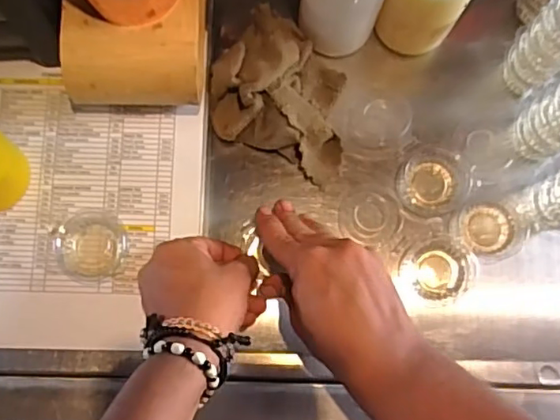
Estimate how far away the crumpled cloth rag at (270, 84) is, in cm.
51.7
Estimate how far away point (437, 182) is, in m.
0.495
